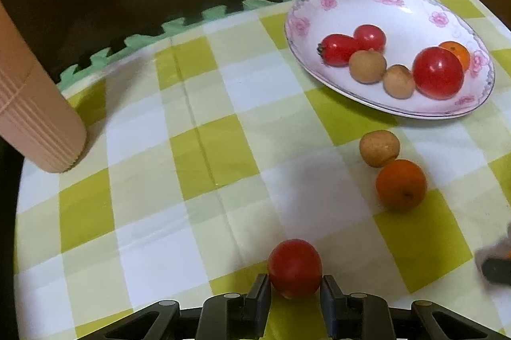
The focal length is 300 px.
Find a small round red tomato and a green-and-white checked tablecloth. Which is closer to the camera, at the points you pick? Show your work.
Small round red tomato: at (295, 268), depth ≈ 14.2 cm
Green-and-white checked tablecloth: at (202, 168), depth ≈ 20.3 cm
Depths: 14.2 < 20.3
Closer to the camera: small round red tomato
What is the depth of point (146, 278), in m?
0.175
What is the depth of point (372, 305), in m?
0.098
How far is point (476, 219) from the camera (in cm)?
19.1
